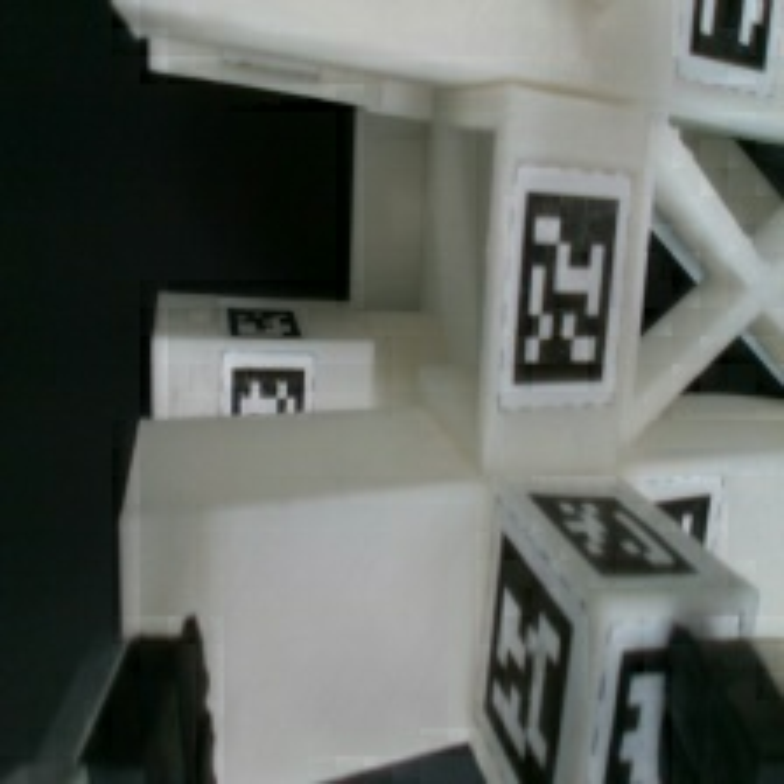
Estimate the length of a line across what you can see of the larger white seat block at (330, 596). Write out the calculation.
Physical size ≈ 5.9 cm
Edges: (124, 596), (477, 596)
Size in pixels = 477 − 124 = 353 px
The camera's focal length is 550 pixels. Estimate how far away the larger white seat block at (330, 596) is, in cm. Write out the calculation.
Distance from the camera = focal length × physical size / size in pixels = 550 × 5.9 / 353 = 9.2 cm
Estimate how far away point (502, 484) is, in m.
0.102
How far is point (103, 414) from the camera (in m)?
0.207
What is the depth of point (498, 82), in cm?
9.5
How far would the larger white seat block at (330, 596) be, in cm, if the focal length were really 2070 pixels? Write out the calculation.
Distance from the camera = focal length × physical size / size in pixels = 2070 × 5.9 / 353 = 34.6 cm
